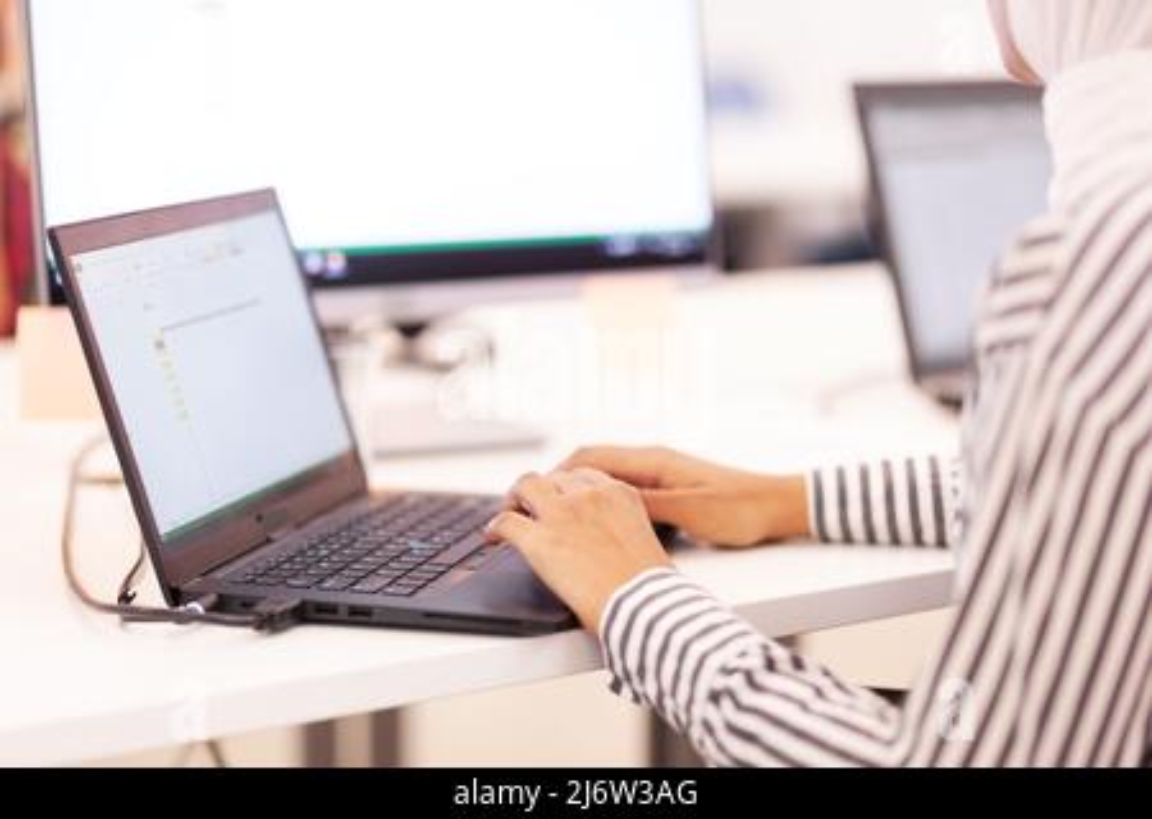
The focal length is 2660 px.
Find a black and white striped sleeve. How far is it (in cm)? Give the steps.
Location: (887, 502)
Edge pixels: (810, 505), (958, 500)
Size in the image = sqrt((958 - 810)^2 + (505 - 500)^2) = 148 px
Real size ≈ 10.9 cm
Distance = focal length * real size / size in the image = 2660 * 10.9 / 148 = 195.9 cm
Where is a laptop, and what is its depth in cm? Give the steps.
Location: (264, 433)
Edge pixels: (80, 229), (490, 633)
Size in the image = sqrt((490 - 80)^2 + (633 - 229)^2) = 576 px
Real size ≈ 40.5 cm
Distance = focal length * real size / size in the image = 2660 * 40.5 / 576 = 187.0 cm
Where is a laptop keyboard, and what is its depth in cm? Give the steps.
Location: (385, 548)
Edge pixels: (236, 579), (497, 510)
Size in the image = sqrt((497 - 236)^2 + (579 - 510)^2) = 270 px
Real size ≈ 19.0 cm
Distance = focal length * real size / size in the image = 2660 * 19.0 / 270 = 187.2 cm
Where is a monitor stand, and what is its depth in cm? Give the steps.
Location: (423, 395)
Edge pixels: (339, 367), (544, 441)
Size in the image = sqrt((544 - 339)^2 + (441 - 367)^2) = 218 px
Real size ≈ 20.7 cm
Distance = focal length * real size / size in the image = 2660 * 20.7 / 218 = 252.6 cm
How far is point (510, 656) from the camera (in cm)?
170.3
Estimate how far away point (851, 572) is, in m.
1.88
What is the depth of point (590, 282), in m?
2.40
